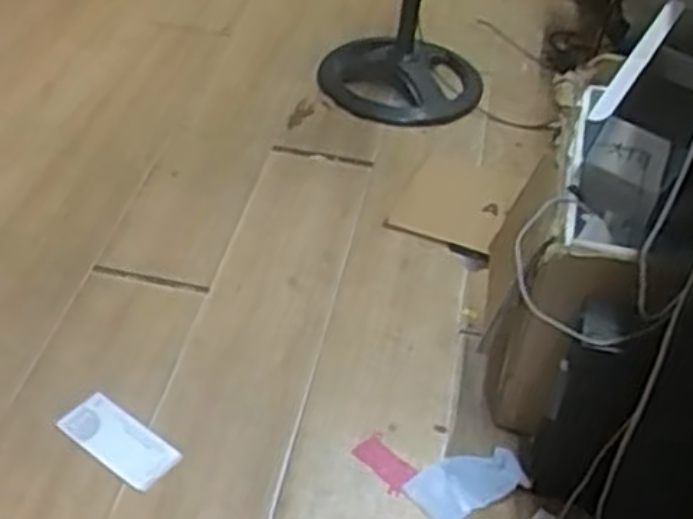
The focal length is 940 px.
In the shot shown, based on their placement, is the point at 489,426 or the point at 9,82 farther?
the point at 9,82

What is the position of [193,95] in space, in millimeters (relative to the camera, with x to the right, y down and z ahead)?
(-291, -312, 1776)

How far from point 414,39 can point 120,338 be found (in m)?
0.865

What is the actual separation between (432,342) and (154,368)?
0.400 meters

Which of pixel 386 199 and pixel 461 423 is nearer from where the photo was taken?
pixel 461 423

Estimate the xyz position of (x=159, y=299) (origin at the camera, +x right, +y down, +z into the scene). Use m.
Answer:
(-0.278, 0.059, 1.382)

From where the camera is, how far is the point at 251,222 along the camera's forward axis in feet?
4.874

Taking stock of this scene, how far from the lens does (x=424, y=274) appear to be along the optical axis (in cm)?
147.0

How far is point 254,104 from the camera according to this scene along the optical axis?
1777 millimetres

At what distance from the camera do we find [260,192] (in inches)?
61.49

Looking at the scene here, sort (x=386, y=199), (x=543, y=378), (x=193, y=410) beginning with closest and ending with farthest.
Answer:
1. (x=543, y=378)
2. (x=193, y=410)
3. (x=386, y=199)

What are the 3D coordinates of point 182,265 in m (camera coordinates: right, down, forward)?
(-0.249, 0.010, 1.413)

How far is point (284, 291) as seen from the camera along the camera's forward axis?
4.607ft

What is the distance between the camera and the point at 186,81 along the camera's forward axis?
1.801 metres

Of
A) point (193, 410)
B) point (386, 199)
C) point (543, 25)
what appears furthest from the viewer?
point (543, 25)

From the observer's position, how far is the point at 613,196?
4.019 feet

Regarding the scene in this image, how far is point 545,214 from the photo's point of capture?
43.36 inches

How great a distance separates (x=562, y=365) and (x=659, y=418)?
0.111 m

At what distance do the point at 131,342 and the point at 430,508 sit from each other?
0.469m

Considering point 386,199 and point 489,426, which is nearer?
point 489,426

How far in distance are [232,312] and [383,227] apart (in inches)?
12.04

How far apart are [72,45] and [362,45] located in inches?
23.07

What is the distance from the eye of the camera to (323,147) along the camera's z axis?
169.1cm
